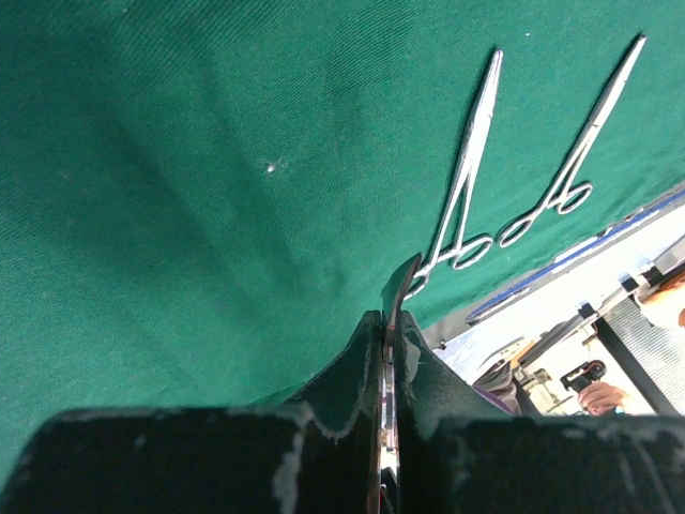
How far away does the surface at <325, 100> sit from the point where this was shot?
about 0.113 m
Say how much deeper the surface at <504, 118> sits than the surface at <589, 424>.
about 0.126 m
Quick one: the surface at <79, 247> or the surface at <168, 282>, which is farther out from the camera?
the surface at <168, 282>
Of the surface at <188, 240> and the surface at <554, 335>, which lies nearer to the camera?
the surface at <188, 240>
Length of the straight line joining the surface at <79, 247> and the surface at <589, 424>?
about 0.117 m
